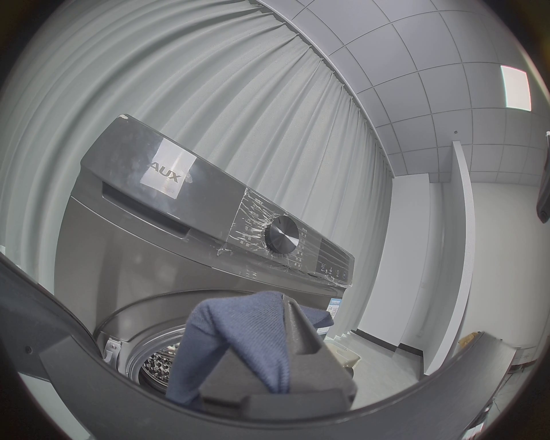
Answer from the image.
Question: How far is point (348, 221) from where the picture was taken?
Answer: 131.9 cm

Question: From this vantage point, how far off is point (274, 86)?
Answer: 85.3 cm

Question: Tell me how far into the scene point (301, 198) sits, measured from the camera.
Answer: 98.6 cm

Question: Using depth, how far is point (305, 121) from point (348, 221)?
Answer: 95.5 cm

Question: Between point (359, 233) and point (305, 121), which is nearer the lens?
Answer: Point (305, 121)

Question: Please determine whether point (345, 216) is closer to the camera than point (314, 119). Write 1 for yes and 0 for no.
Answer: 0

